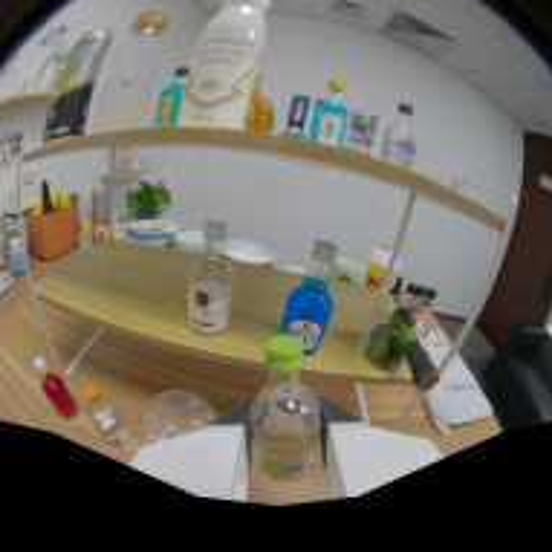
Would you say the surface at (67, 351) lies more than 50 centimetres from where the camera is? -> no
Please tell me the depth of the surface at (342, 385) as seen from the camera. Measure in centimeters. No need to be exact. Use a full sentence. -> The camera is separated from the surface at (342, 385) by 39 centimetres.
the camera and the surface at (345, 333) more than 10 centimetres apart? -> yes
